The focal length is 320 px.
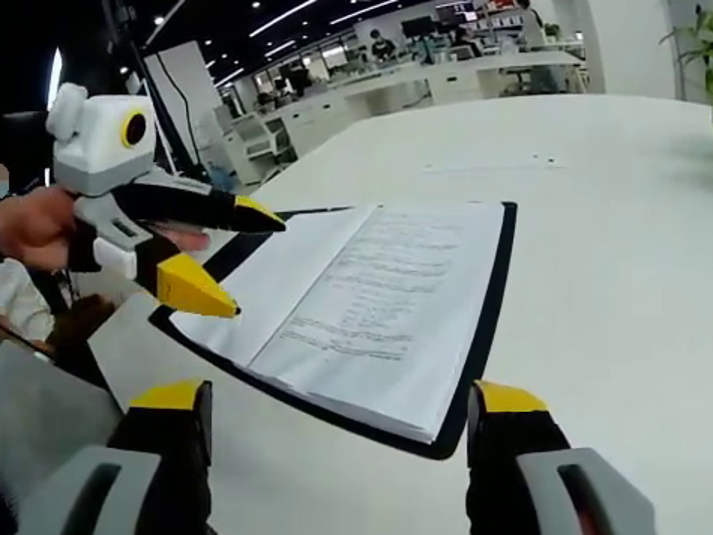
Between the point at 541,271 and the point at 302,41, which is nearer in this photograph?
the point at 541,271

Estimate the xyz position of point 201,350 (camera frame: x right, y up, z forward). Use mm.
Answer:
(-181, -101, 335)

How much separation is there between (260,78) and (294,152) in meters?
2.811

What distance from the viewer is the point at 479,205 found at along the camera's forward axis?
38.5 centimetres

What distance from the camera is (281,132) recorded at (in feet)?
10.100

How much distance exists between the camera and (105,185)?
15.6 cm

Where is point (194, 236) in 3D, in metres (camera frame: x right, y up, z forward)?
(-0.136, 0.025, 0.242)

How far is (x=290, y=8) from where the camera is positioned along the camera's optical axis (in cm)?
400.8

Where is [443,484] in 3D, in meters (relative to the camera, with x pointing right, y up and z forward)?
(0.056, -0.134, 0.158)

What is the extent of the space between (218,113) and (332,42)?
2895 millimetres

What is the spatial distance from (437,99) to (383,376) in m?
2.397

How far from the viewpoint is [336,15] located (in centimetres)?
453.8

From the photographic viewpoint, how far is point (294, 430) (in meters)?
0.223

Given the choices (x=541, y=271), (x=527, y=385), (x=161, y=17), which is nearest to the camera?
(x=527, y=385)

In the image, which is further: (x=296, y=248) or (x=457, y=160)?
(x=457, y=160)

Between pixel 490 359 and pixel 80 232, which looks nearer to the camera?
pixel 80 232

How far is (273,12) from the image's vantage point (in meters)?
4.070

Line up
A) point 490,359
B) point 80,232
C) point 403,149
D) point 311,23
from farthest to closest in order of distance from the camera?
point 311,23 > point 403,149 > point 490,359 > point 80,232

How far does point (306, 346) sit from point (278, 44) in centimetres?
615.1

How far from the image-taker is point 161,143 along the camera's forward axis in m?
0.515

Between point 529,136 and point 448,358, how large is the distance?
537mm

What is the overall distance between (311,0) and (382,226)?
5.674 m

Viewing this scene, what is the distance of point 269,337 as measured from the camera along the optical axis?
1.011 ft
